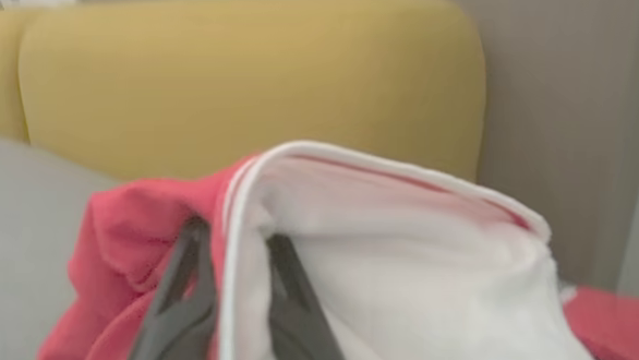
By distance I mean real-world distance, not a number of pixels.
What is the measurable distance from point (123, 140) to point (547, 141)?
76.1cm

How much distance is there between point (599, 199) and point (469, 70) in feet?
0.886

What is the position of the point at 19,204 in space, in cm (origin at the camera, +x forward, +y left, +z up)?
(81.9, 49.7, -4.1)

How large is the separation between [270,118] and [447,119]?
0.816ft

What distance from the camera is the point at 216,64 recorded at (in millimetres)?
831

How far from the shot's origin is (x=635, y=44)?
0.772m

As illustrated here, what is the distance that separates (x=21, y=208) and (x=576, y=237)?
87.4 cm

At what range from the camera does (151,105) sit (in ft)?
3.153

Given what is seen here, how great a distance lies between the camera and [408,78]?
0.705 meters

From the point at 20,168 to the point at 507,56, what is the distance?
926 mm

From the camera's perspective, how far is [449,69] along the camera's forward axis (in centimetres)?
77.3

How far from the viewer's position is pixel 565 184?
871 mm

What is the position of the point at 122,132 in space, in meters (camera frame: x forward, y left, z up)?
(1.041, 0.399, 0.097)

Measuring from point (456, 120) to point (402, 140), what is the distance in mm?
135

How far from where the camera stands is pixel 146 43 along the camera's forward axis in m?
0.953

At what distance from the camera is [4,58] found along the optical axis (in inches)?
53.23

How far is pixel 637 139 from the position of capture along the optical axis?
92.3 cm

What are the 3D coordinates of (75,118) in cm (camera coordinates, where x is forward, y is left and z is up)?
(116.6, 56.1, 14.4)
